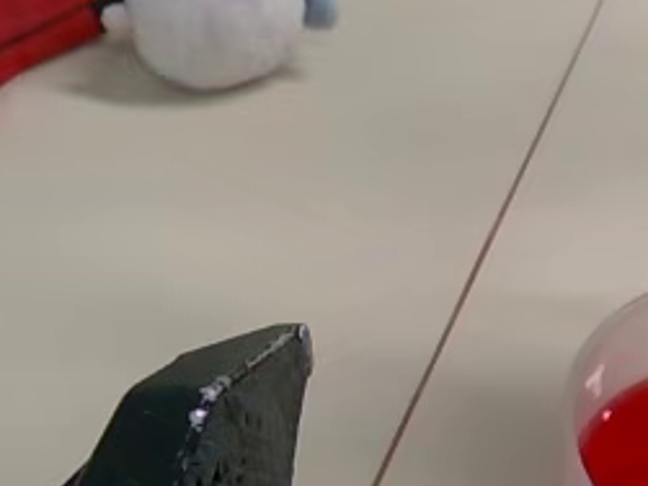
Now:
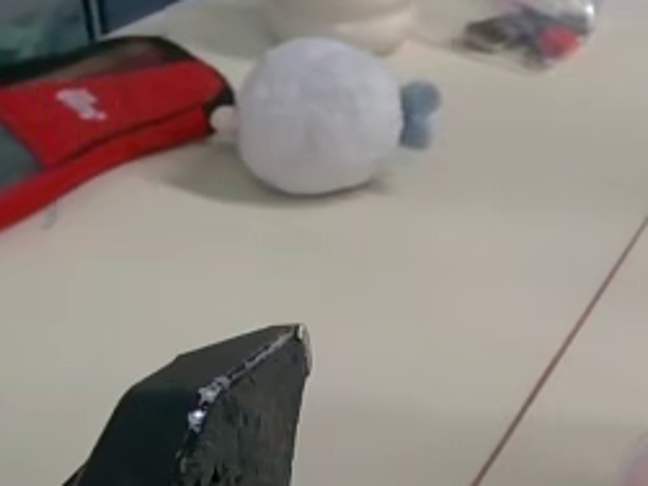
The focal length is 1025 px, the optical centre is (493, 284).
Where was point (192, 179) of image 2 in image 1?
[91, 84]
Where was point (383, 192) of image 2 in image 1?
[292, 78]
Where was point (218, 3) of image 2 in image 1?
out of view
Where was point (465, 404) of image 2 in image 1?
[407, 293]
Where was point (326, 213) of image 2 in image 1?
[238, 107]
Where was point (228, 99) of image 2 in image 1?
out of view
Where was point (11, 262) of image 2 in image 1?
out of view
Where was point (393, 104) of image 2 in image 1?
out of view
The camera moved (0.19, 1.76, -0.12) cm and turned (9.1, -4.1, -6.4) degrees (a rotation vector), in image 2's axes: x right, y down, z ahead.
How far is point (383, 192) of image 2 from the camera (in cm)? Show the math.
Same point in image 1: (292, 78)
Lens distortion: small
Corrected for the turn = (292, 78) rotated by (-9.1, 4.1, 6.4) degrees = (385, 228)
Shift in y = 228 − 192 = 36 px
Pixels from centre = 228 − 284 = -56 px
Depth = (focal length × move down − pixels from centre × move ahead) ÷ shift = (1025 × 1.76 − (-56) × (-0.12)) ÷ 36 = (1804 − 6.72) ÷ 36 = 1797.28 ÷ 36 = 49.9 cm
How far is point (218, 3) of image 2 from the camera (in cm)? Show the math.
Same point in image 1: out of view, so can't triangulate
Estimated depth ≈ 68.4 cm
